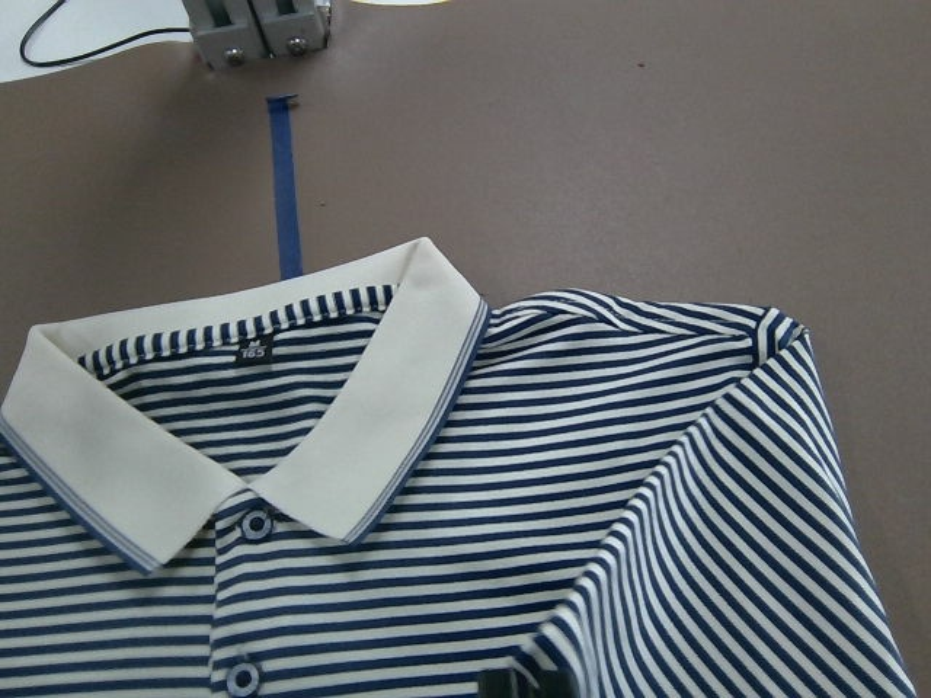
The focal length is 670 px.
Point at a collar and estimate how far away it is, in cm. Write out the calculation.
Location: (131, 480)
Edges: (32, 471), (466, 372)
Size in the image = sqrt((466 - 32)^2 + (471 - 372)^2) = 445 px
Real size ≈ 16.6 cm
Distance from the camera = focal length * real size / size in the image = 670 * 16.6 / 445 = 25.0 cm
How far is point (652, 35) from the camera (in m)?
0.356
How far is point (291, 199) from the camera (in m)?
0.317
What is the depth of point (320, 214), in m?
0.313
